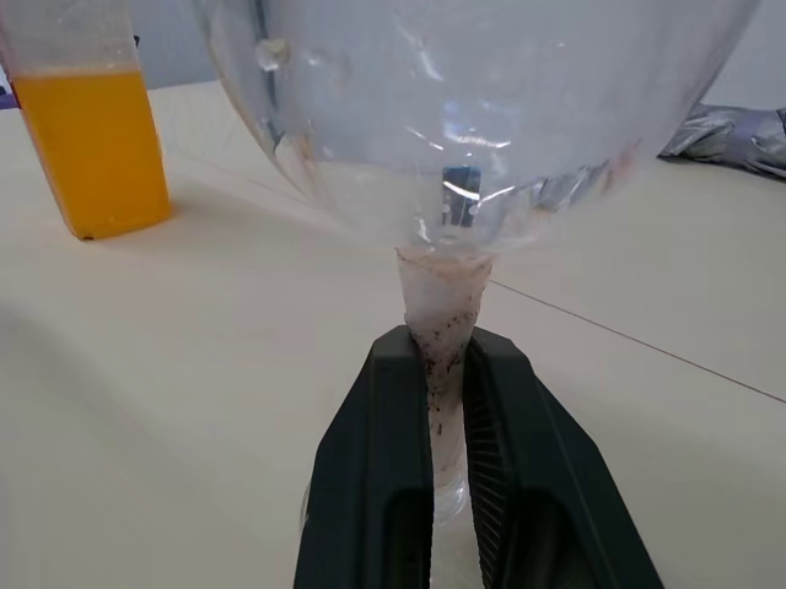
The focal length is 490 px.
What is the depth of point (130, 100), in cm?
24.9
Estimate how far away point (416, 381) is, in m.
0.074
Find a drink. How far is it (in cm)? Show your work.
Pixel: (89, 119)
Edge pixels: (74, 70), (119, 233)
Apparent size = √((119 - 74)² + (233 - 70)²) = 169 px
True size ≈ 8.3 cm
Distance = focal length · true size / apparent size = 490 · 8.3 / 169 = 24.1 cm
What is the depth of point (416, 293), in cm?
7.7
